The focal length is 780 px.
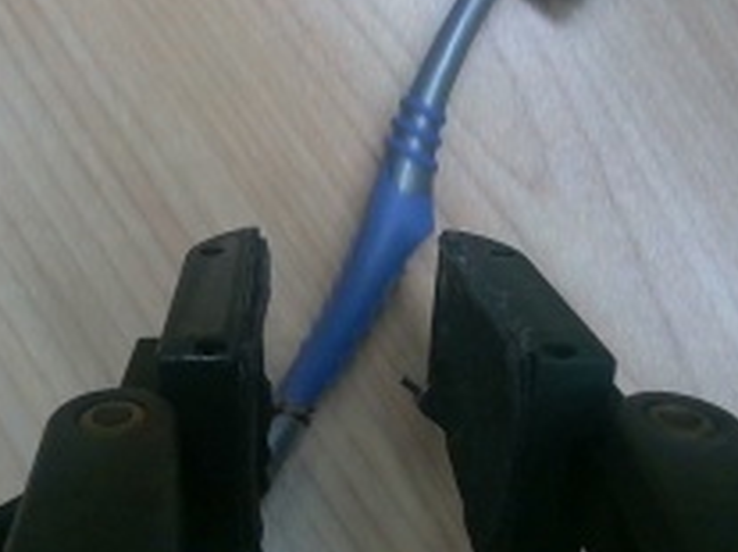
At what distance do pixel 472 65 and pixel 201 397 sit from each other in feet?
0.258

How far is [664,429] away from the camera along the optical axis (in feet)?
0.239

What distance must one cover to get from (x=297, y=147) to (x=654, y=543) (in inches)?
3.39

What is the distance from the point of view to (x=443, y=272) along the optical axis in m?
0.108

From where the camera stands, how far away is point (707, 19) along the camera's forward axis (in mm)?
129

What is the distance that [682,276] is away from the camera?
130 millimetres

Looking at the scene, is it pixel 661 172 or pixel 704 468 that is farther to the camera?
pixel 661 172

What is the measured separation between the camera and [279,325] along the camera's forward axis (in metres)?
0.131

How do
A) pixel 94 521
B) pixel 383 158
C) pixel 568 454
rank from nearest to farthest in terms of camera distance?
1. pixel 94 521
2. pixel 568 454
3. pixel 383 158

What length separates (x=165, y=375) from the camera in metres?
0.074

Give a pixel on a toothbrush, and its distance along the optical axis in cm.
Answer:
(408, 154), 12.1 cm

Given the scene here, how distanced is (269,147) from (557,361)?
0.071m

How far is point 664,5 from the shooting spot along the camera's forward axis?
129mm

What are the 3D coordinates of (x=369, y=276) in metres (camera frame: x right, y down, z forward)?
(0.000, 0.000, 0.121)

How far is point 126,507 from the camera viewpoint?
5.9cm

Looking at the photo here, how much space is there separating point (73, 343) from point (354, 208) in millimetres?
54

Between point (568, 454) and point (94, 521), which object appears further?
point (568, 454)

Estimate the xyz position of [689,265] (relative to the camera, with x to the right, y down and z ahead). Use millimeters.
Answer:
(51, -2, 130)
